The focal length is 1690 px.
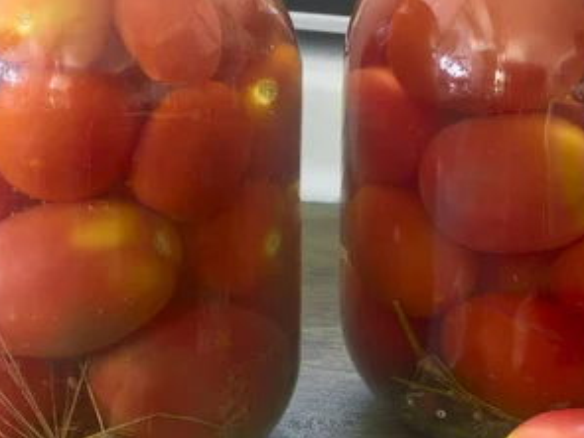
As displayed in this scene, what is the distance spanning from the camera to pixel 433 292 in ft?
2.50

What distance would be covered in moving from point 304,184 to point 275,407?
44cm

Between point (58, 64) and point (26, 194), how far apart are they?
0.06m

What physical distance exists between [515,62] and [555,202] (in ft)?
0.21

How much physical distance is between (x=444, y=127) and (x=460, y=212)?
38 millimetres

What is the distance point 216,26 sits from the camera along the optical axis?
2.29 feet

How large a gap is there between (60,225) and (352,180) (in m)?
0.17

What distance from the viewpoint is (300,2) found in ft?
3.73

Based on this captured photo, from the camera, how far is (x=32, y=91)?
0.68 metres

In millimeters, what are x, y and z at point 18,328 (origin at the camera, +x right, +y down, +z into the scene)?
(-113, 45, 698)

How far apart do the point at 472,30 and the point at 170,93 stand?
14 centimetres

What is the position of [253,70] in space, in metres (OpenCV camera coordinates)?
(-0.02, -0.06, 0.71)

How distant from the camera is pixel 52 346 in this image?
70 centimetres

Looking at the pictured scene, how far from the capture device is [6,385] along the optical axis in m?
0.71

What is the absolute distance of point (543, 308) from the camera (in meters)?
0.74

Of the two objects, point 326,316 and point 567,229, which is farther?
point 326,316

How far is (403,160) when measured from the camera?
29.9 inches

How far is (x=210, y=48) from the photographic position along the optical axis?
0.69 metres

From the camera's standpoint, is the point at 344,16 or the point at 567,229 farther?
the point at 344,16

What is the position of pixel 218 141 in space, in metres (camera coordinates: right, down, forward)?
(-0.03, -0.03, 0.70)

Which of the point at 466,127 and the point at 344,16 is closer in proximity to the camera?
the point at 466,127
